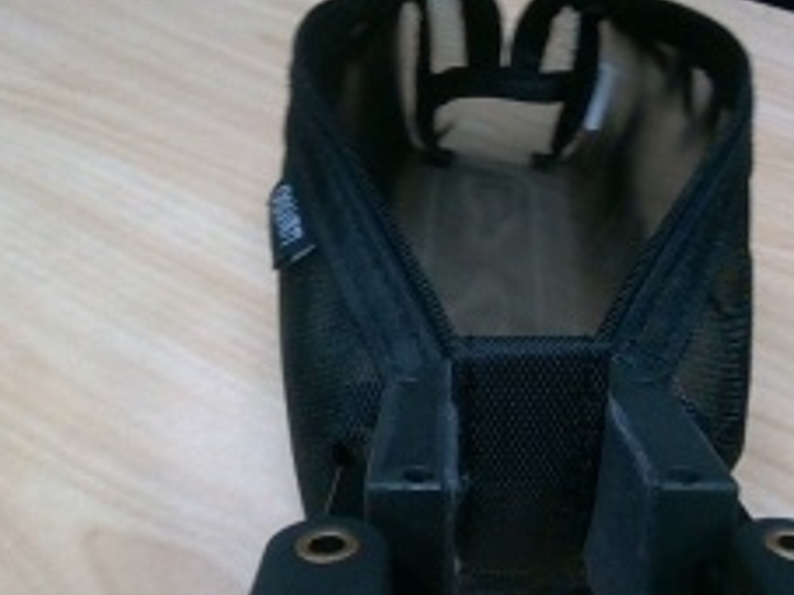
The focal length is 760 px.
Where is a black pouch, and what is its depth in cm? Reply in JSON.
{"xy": [508, 204], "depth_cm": 25.6}
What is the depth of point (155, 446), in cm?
17.9
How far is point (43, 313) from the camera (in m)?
0.21
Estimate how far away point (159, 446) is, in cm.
17.9
